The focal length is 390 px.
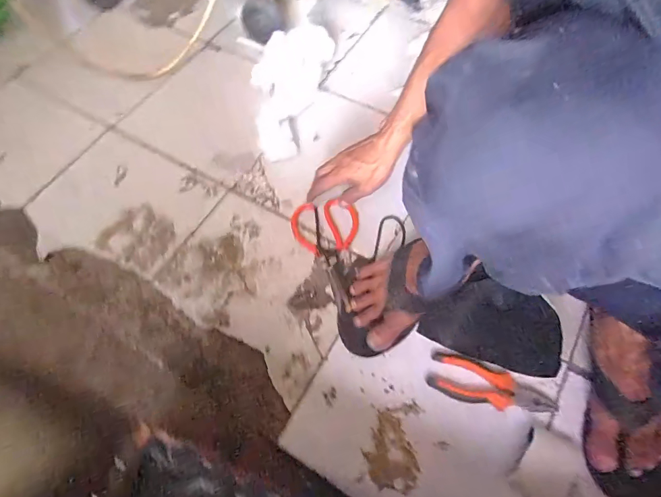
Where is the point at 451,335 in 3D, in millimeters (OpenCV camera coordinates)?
(172, 123, 552)

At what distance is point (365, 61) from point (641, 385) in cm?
73.1

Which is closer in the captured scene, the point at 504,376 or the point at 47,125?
the point at 504,376

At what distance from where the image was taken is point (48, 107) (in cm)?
78.3

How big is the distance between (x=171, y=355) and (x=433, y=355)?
380 mm

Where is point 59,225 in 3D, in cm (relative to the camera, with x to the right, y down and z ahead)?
(-46.4, -3.9, 66.6)

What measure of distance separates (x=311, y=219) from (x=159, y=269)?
25.8 centimetres

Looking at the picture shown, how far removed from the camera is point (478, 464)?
49.0cm

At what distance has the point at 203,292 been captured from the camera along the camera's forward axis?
1.992ft

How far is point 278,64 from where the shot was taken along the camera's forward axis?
0.74 metres

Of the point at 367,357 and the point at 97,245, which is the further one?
the point at 97,245

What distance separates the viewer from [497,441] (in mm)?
498

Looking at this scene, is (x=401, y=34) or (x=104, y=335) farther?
(x=401, y=34)

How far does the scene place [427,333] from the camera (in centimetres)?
55.8

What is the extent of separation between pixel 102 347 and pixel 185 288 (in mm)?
141

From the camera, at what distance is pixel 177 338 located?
583 millimetres

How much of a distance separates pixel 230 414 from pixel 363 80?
0.66m

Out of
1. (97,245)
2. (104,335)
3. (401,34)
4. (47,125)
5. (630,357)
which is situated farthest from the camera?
(401,34)

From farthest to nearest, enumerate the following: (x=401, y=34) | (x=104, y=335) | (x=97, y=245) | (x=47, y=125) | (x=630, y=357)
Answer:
1. (x=401, y=34)
2. (x=47, y=125)
3. (x=97, y=245)
4. (x=104, y=335)
5. (x=630, y=357)

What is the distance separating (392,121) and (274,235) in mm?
262

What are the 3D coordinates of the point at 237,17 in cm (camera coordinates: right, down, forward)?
(-21.5, -53.1, 89.4)

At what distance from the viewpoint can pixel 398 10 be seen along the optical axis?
902mm

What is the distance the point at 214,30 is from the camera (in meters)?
0.90
